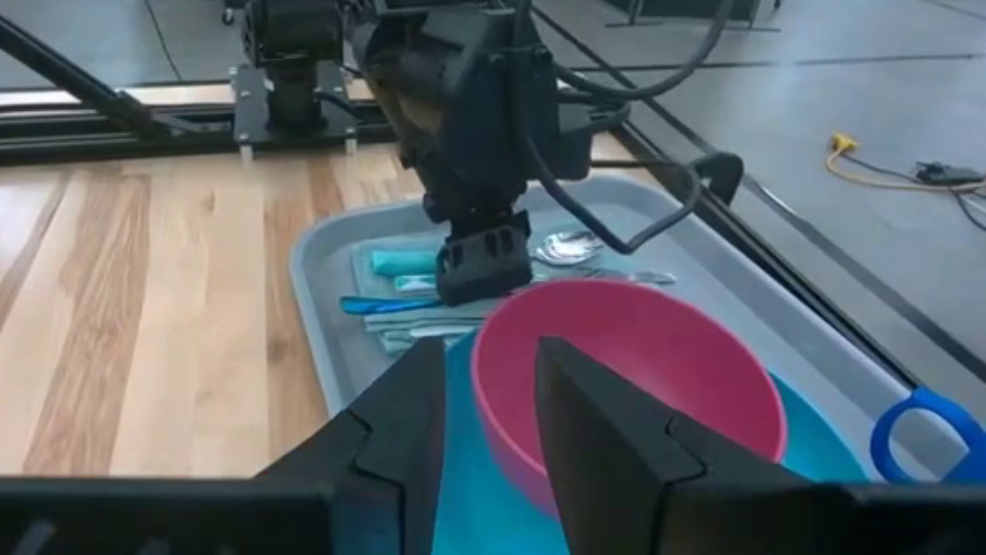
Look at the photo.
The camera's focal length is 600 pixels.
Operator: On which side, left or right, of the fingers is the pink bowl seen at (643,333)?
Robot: Right.
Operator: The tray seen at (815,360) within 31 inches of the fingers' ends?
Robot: Yes.
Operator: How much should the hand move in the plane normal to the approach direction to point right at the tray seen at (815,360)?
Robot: Right by 11 inches; down by 7 inches.
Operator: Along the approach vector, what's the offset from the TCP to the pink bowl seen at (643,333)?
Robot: About 9 inches.
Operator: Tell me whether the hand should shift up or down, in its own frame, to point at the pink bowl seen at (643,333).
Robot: Down.
